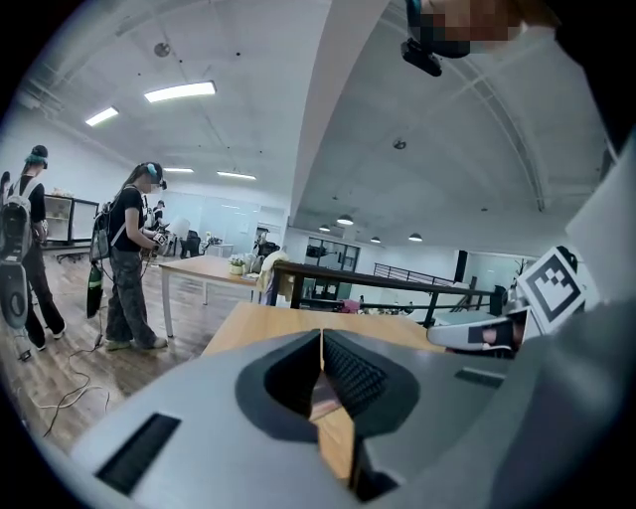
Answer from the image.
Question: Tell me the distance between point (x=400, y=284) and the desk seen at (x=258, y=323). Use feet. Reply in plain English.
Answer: They're about 4ft apart.

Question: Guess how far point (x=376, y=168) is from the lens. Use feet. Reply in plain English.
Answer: The depth is 11ft.

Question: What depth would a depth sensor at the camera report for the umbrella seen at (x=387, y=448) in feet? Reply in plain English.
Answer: No umbrella in view, so I can't say.

